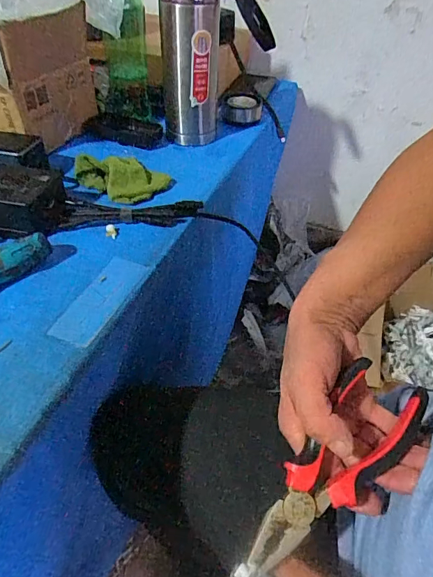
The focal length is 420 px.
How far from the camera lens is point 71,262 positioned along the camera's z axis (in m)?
0.44

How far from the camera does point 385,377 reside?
909 millimetres

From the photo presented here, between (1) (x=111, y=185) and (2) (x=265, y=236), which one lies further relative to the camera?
(2) (x=265, y=236)

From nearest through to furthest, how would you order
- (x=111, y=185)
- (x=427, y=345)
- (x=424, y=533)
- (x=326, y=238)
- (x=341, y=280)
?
1. (x=424, y=533)
2. (x=341, y=280)
3. (x=111, y=185)
4. (x=427, y=345)
5. (x=326, y=238)

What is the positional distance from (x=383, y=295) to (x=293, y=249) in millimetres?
700

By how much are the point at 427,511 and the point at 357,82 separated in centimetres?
79.3

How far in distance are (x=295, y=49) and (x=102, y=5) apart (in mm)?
411

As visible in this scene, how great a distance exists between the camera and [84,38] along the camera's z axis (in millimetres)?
586

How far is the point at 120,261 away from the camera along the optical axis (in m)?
0.44

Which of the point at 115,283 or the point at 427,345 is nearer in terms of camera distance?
the point at 115,283

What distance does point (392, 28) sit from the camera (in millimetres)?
743

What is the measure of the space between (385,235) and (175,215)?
247 mm

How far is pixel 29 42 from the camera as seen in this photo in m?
0.52

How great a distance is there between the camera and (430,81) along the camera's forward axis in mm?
766

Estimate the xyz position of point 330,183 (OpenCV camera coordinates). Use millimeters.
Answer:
(268, -247, 981)

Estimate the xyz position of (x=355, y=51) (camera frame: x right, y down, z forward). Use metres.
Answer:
(0.265, -0.450, 0.790)

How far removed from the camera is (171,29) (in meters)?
0.56

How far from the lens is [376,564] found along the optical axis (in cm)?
29.4

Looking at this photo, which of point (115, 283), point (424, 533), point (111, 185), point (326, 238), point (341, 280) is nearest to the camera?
point (424, 533)

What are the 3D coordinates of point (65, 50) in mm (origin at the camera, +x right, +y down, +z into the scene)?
(-203, -322, 574)

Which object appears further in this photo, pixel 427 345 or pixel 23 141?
pixel 427 345

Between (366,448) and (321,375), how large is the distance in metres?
0.07

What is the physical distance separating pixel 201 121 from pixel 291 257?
1.623 ft
